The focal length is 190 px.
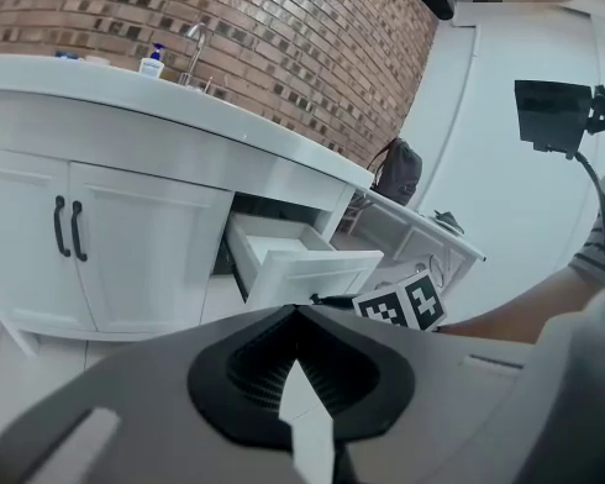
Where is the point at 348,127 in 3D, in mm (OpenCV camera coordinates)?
(279, -667, 960)

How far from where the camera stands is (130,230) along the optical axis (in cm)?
26.1

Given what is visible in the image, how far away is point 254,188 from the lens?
35.2 centimetres

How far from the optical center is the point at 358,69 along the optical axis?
29.67 inches

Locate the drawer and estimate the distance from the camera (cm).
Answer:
(296, 262), 25.4 cm

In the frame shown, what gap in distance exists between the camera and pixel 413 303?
0.598 ft

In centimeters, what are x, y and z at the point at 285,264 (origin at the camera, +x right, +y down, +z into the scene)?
(-2.2, 3.0, 24.5)

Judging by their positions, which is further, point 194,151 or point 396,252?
point 396,252

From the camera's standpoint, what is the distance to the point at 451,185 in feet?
3.37

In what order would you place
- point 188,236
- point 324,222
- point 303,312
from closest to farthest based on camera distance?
point 303,312
point 188,236
point 324,222

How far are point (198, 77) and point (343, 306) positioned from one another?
83.1 cm

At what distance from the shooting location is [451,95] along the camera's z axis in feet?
3.04

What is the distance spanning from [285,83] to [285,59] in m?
0.10

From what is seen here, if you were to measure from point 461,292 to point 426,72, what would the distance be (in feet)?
5.60

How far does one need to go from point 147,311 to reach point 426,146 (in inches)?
68.77

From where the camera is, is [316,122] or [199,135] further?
[316,122]

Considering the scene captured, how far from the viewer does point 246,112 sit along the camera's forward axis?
0.23 m

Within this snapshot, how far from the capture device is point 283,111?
2.318 feet
